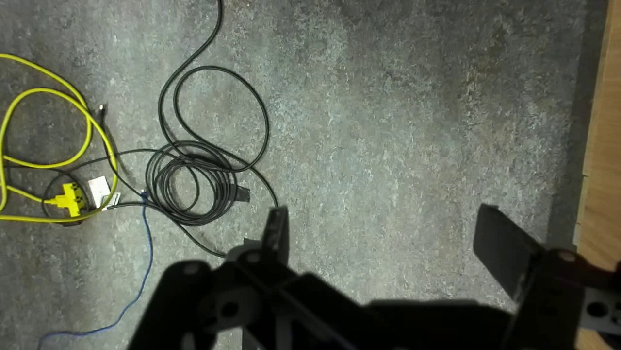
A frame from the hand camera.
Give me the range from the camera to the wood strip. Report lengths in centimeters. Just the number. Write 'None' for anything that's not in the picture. 68.3
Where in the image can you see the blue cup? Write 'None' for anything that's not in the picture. None
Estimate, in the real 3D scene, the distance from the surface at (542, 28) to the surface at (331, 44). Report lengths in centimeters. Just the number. 46.8
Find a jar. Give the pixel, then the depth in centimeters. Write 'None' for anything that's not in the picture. None
